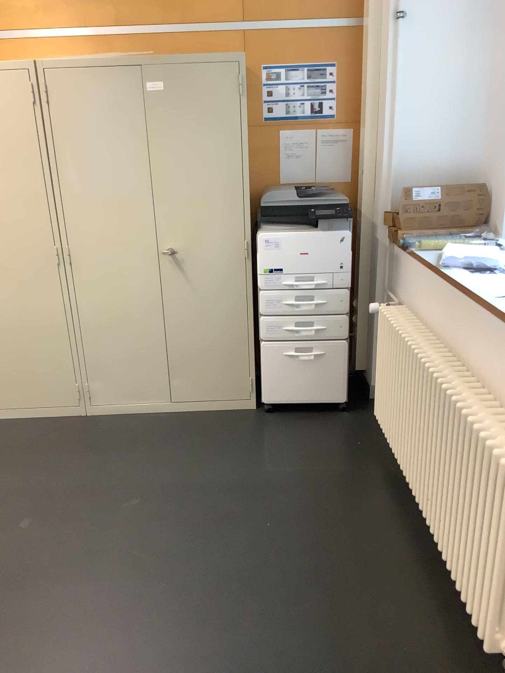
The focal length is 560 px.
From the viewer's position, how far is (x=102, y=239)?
9.75 ft

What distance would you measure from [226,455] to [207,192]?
135cm

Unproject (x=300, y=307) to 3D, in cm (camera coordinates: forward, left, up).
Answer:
(304, -26, 12)

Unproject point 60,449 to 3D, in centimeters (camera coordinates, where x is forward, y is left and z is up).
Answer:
(293, 100, -63)

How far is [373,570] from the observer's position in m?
2.03

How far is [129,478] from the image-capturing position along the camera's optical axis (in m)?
2.65

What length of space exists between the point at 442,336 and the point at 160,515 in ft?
4.59

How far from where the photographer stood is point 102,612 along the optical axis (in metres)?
1.89

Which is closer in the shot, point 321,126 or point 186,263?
point 186,263

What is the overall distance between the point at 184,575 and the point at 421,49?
8.70ft

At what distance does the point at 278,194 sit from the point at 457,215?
97 centimetres

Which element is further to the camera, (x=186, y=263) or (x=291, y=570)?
(x=186, y=263)

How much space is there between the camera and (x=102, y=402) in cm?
328

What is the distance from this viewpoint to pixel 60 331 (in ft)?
10.3

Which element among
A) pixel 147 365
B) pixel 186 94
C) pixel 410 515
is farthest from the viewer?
pixel 147 365

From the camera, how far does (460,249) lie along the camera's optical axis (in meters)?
2.53

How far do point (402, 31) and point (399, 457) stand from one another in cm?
207

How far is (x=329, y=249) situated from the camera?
9.63 ft

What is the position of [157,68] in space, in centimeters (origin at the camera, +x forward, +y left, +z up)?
(270, 45, 126)

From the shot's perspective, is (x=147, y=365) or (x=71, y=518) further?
(x=147, y=365)

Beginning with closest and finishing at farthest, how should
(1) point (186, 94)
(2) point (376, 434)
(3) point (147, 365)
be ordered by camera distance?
(1) point (186, 94) → (2) point (376, 434) → (3) point (147, 365)

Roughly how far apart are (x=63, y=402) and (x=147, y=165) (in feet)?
4.74

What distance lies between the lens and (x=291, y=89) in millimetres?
3197
